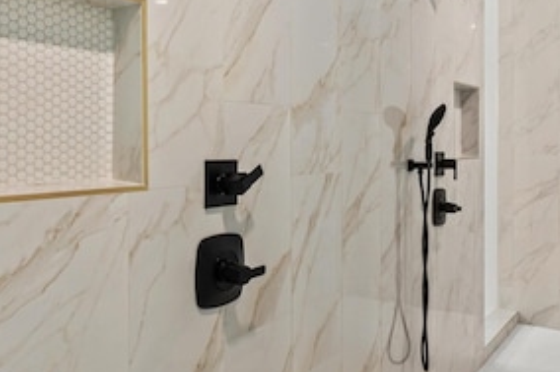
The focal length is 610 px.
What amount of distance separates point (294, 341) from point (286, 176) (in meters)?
0.53

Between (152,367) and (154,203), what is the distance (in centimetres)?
39

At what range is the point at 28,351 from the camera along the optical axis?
117cm

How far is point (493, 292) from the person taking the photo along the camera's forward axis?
4945mm

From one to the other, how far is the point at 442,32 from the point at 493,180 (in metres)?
2.09

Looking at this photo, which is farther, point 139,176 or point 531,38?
point 531,38

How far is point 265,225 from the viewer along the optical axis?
72.2 inches

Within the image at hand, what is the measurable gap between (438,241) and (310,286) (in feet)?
4.22

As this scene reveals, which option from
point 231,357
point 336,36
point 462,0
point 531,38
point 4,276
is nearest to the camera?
point 4,276

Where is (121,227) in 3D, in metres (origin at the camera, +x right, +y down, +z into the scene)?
(-0.36, 0.09, 1.36)

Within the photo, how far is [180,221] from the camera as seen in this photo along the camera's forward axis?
153cm

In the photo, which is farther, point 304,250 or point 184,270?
point 304,250

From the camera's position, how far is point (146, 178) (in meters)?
1.41

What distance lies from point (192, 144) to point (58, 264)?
47 cm

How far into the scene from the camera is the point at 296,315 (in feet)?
6.52

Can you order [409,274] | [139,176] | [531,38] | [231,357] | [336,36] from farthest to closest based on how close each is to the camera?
[531,38] → [409,274] → [336,36] → [231,357] → [139,176]

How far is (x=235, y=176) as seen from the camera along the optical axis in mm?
1617

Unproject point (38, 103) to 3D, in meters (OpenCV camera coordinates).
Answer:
(-0.51, -0.17, 1.26)

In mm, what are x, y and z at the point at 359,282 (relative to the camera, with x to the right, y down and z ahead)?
(301, 364, 2355)

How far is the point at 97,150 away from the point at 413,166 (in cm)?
170

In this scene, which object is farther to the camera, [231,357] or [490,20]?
[490,20]

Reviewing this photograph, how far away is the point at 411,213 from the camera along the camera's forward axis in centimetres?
279

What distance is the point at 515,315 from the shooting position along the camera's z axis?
4.75 metres
